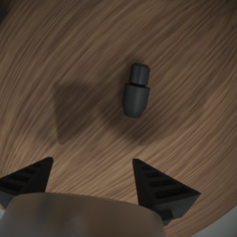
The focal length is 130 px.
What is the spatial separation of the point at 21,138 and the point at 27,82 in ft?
0.177

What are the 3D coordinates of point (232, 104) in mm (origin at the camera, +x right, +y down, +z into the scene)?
(123, -15, 103)

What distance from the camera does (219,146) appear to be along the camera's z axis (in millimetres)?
122

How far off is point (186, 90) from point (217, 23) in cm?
7.4

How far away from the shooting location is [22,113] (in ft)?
0.290

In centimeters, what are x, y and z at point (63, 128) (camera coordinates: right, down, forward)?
(-4.4, 0.8, 9.7)

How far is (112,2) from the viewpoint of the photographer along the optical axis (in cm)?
6.5

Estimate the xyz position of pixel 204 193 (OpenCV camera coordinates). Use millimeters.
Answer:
(147, 123, 162)

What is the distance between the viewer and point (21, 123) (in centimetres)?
9.2

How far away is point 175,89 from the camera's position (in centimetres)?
9.2

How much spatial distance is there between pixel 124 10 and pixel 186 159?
0.144 metres

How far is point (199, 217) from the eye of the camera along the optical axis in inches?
8.62

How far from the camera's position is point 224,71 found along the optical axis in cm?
8.9

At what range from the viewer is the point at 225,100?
10.0 centimetres

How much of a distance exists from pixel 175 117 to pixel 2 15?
0.167m

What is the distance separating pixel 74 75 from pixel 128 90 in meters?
0.039

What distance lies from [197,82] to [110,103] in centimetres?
7.3

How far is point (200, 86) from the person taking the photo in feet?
0.305
